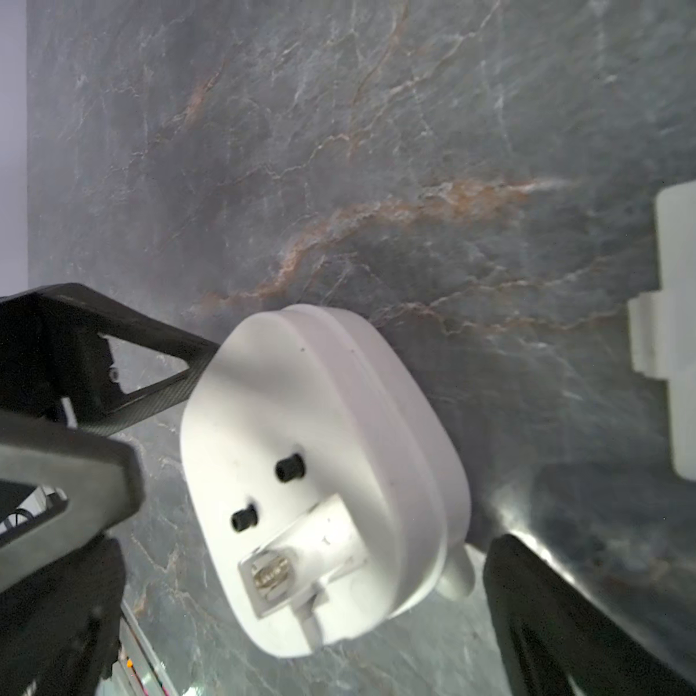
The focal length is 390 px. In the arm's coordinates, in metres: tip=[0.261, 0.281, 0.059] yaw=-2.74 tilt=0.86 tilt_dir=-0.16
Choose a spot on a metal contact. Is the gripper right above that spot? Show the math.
Metal contact: pixel (271, 572)
Spot straight below the gripper: (329, 543)
Gap right in the image ~ -0.017 m
Gap up in the image ~ -0.012 m
Image right, in the arm's axes = (cos(yaw), sin(yaw)) = (cos(-2.74), sin(-2.74)) = (-0.920, -0.391)
Image up, in the arm's axes = (-sin(yaw), cos(yaw)) = (0.391, -0.920)
Move = gap right * image right + gap up * image up = -0.017 * (-0.920, -0.391) + (-0.012) * (0.391, -0.920) = (0.011, 0.018) m
Goal = tip + move = (0.261, 0.281) + (0.011, 0.018) = (0.272, 0.299) m
Length of the move = sqrt(0.011**2 + 0.018**2) = 0.021 m
Lined up (within 0.02 m)? 0.021 >= 0.02, so no
